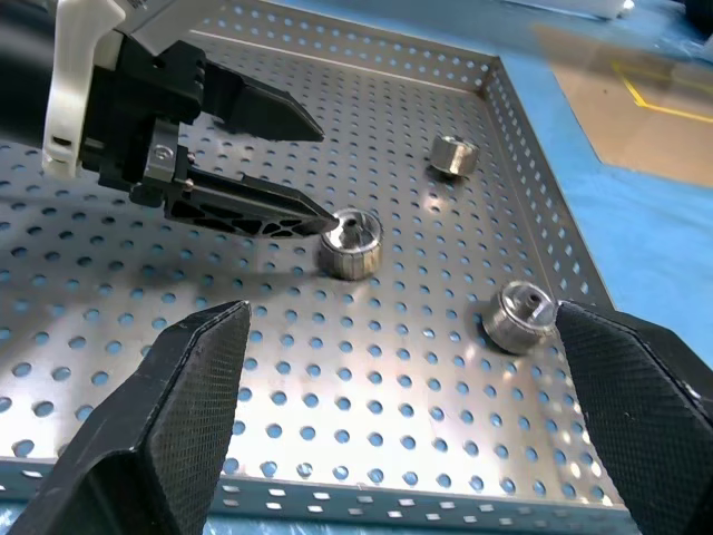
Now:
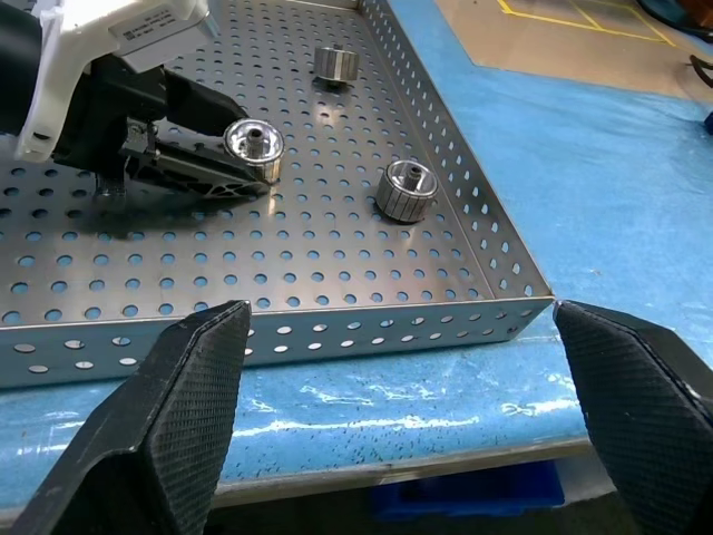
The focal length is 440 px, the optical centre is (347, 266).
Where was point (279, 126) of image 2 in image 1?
[385, 217]
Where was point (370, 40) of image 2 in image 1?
[490, 128]
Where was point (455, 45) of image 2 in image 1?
[581, 138]
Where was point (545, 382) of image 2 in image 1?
out of view
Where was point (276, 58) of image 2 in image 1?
[392, 141]
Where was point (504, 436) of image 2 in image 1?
out of view
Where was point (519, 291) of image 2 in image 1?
hidden
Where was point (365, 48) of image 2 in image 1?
[485, 136]
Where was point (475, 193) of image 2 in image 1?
hidden
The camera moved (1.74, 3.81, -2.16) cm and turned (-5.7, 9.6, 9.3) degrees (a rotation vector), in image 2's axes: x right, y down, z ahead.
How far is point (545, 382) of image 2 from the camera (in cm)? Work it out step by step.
Match in image 1: out of view, so can't triangulate
Depth ≈ 22.7 cm
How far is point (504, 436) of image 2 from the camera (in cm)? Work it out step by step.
Match in image 1: out of view, so can't triangulate
Depth ≈ 20.5 cm
